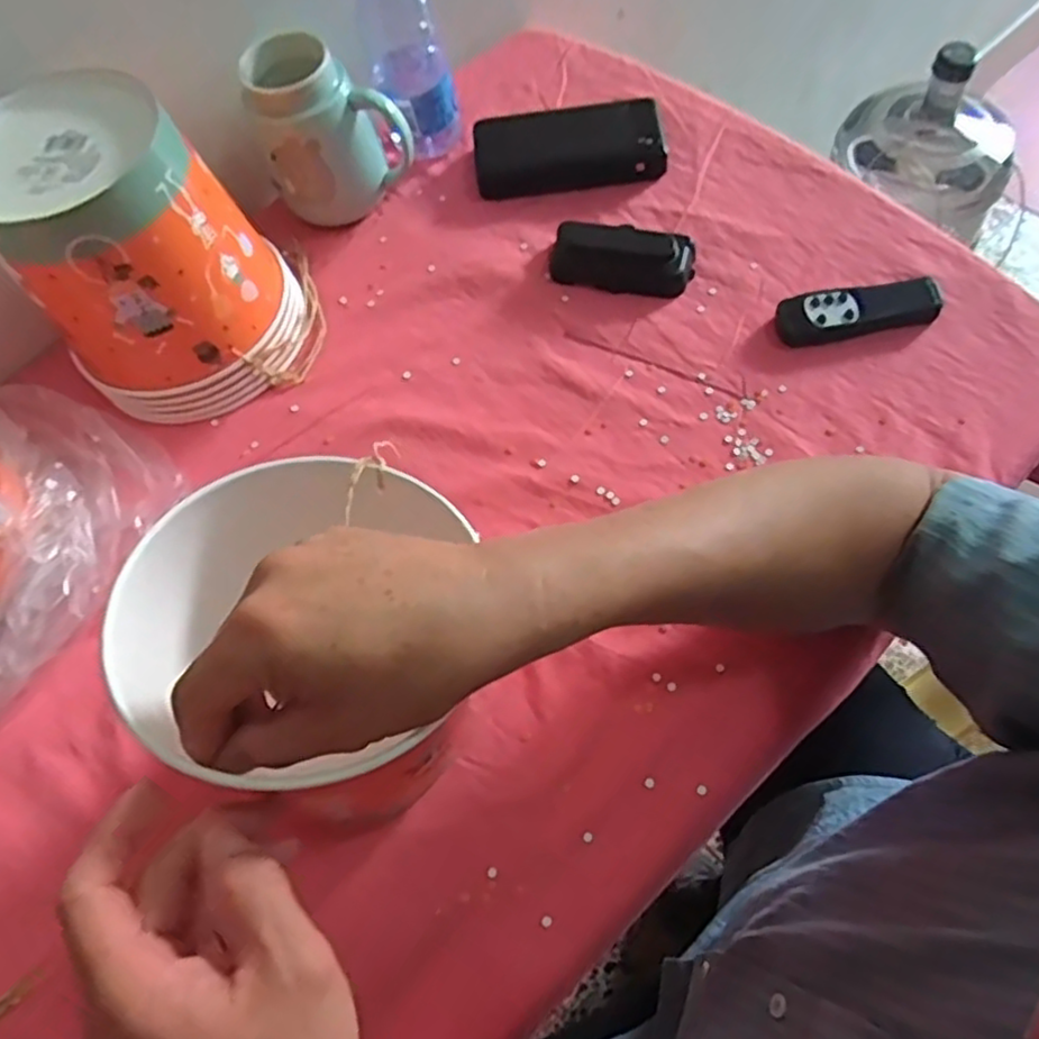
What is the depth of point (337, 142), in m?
0.547
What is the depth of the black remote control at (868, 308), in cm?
54.5
